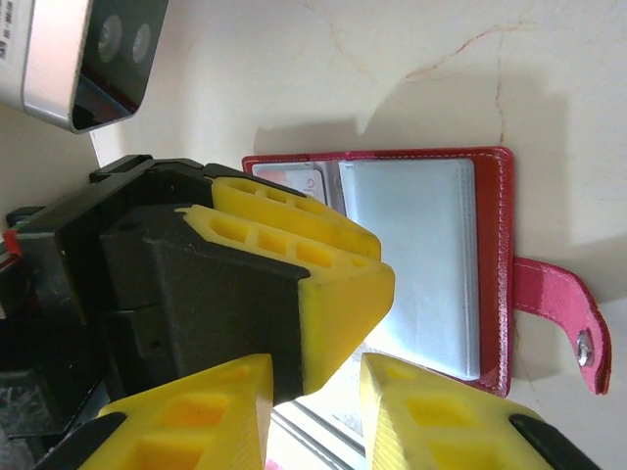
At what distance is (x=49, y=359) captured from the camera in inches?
3.22

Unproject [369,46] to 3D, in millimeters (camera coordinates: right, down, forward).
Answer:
(24, -77, 157)

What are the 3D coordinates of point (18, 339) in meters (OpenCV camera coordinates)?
(-0.066, 0.023, 0.086)

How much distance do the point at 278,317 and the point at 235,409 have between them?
0.095ft

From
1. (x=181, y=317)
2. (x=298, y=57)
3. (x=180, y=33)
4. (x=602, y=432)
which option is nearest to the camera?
(x=181, y=317)

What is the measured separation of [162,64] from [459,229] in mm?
252

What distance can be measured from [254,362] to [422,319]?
0.346ft

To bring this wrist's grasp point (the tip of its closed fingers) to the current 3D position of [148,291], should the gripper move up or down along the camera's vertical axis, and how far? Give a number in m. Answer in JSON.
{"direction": "up", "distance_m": 0.020}

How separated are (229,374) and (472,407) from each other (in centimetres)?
4.6

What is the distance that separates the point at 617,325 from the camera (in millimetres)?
124

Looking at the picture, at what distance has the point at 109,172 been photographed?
13.2 centimetres

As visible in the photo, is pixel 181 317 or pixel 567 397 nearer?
pixel 181 317

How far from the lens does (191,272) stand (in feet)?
0.29

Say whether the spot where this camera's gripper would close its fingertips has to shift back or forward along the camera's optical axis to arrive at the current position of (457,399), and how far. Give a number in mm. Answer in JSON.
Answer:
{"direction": "back", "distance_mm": 24}

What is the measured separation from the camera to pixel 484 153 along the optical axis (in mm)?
135

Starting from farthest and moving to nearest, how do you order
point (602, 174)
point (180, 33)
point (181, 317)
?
point (180, 33) → point (602, 174) → point (181, 317)

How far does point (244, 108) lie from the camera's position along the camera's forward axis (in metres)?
0.23

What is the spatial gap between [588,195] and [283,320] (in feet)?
0.33

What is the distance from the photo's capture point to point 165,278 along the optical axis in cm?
8.8

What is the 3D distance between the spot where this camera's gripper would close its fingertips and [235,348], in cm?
2.1

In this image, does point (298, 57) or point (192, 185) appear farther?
point (298, 57)

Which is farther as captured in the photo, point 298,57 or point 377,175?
point 298,57

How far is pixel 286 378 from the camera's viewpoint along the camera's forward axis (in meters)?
0.10

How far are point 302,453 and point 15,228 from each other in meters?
0.30

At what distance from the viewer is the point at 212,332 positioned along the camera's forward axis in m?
0.09

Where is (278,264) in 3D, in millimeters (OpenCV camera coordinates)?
(-8, 7, 92)

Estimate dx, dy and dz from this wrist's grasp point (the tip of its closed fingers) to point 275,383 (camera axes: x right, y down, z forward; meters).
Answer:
(-0.011, 0.004, 0.005)
